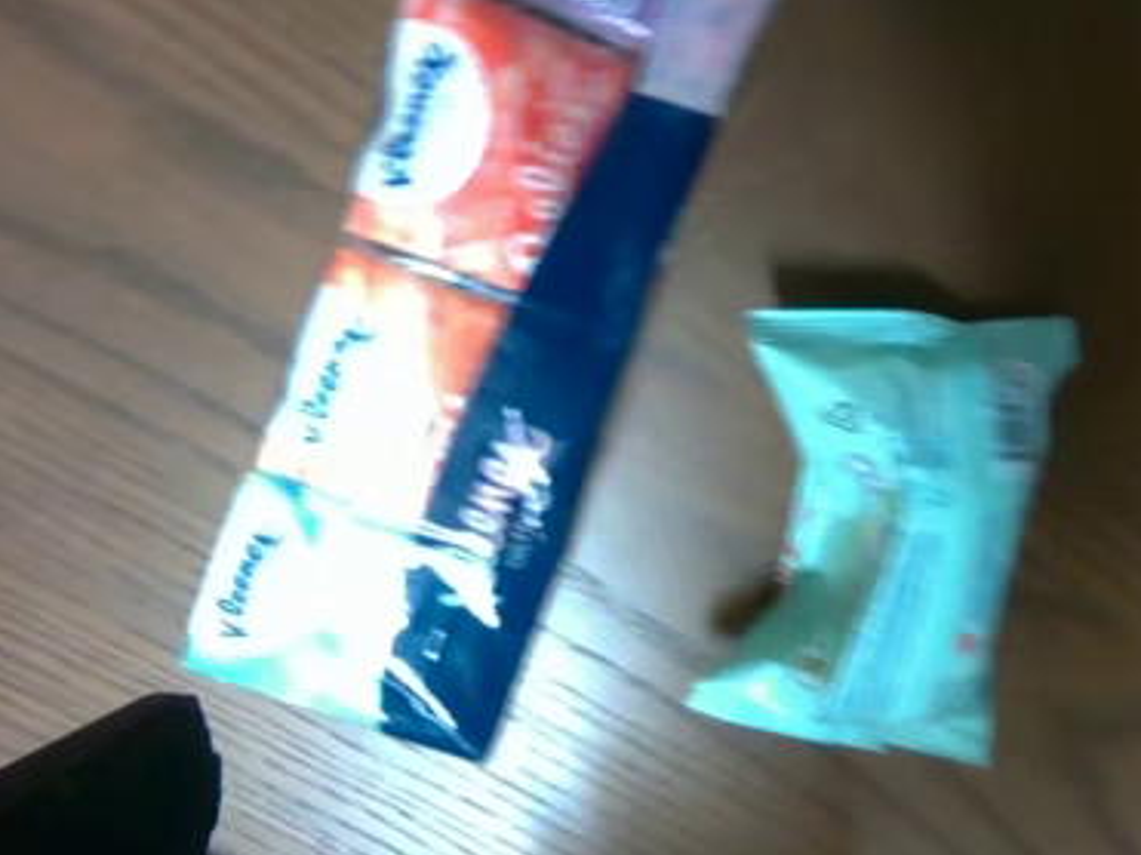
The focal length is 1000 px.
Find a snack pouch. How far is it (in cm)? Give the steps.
Pixel: (914, 395)
Endpoints: (847, 746), (917, 315)
Apparent size = sqrt((917 - 847)**2 + (746 - 315)**2) = 437 px
Physical size ~ 11.0 cm
Distance = focal length * physical size / apparent size = 1000 * 11.0 / 437 = 25.2 cm
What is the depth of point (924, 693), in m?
0.247
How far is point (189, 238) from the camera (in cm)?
25.6
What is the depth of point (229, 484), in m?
0.269
